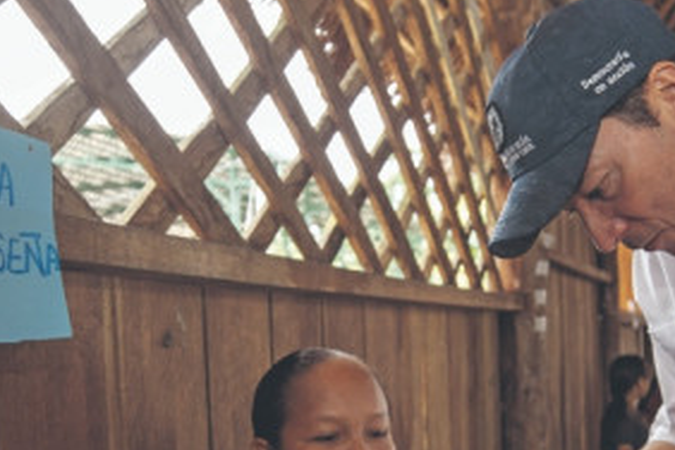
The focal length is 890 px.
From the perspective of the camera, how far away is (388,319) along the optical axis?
2.47 m

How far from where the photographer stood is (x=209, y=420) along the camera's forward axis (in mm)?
1615

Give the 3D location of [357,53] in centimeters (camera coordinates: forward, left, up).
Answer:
(241, -6, 44)

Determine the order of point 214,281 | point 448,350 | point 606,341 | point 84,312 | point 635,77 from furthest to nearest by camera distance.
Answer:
1. point 606,341
2. point 448,350
3. point 214,281
4. point 84,312
5. point 635,77

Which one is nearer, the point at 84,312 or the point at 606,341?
the point at 84,312

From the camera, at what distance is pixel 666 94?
1.11 metres

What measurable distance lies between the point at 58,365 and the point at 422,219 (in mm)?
1718

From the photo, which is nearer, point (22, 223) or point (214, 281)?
point (22, 223)

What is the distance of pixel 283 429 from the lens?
5.03 feet

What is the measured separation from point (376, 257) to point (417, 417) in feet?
1.95

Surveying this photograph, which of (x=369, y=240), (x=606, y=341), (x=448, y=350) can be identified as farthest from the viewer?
(x=606, y=341)

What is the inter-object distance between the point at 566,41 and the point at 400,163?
5.23 feet

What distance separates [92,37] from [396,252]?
134cm

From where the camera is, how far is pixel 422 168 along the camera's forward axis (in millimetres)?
2953

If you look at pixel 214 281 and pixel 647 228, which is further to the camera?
pixel 214 281

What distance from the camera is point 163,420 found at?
148 cm

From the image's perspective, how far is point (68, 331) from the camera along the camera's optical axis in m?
1.21

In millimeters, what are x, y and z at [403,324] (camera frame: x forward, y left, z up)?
(2578, -192, -288)

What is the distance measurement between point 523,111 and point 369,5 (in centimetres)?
152

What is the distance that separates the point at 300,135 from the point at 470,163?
1403mm

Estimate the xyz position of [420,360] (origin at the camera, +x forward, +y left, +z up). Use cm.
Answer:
(269, -25, -41)

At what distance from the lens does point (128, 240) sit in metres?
1.37

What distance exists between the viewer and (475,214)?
3.26m
